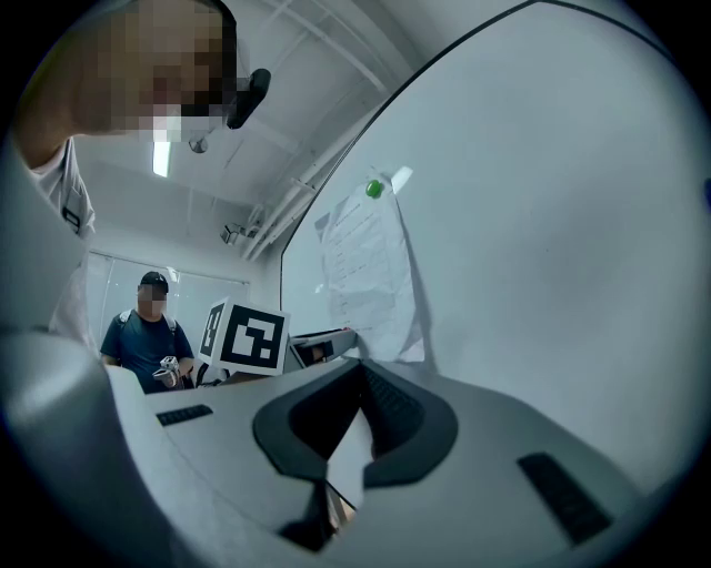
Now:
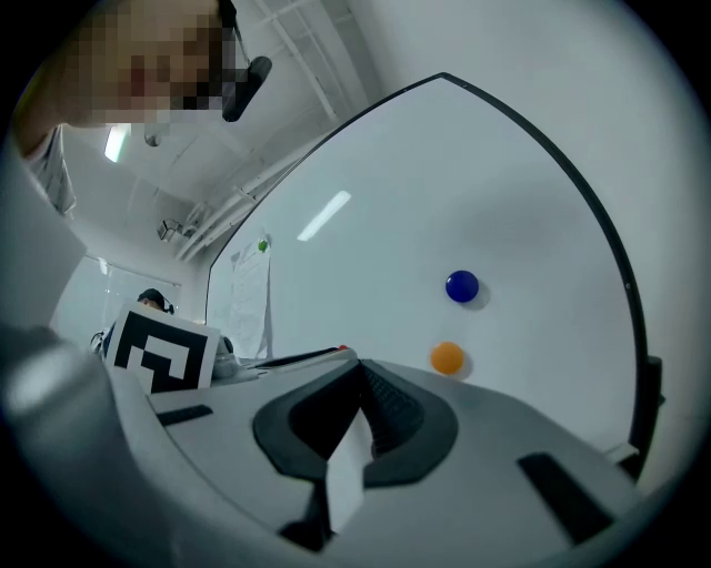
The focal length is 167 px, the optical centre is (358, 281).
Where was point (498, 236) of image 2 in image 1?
out of view
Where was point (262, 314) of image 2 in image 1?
[401, 285]
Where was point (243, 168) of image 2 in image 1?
[295, 162]
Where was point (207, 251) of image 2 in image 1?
[272, 248]
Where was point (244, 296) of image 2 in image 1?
[349, 268]
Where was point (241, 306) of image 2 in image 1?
[343, 283]
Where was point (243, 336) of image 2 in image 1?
[353, 326]
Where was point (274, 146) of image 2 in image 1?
[323, 135]
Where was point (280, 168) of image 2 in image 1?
[336, 150]
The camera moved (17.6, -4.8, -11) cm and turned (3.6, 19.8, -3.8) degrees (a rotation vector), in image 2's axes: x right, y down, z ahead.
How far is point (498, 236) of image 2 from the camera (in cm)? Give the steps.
In image 1: out of view, so can't triangulate
Depth by eye ≈ 13.0 cm
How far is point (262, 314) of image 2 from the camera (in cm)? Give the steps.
In image 1: (401, 285)
Lens distortion: too large to triangulate
Depth by eye ≈ 31.3 cm
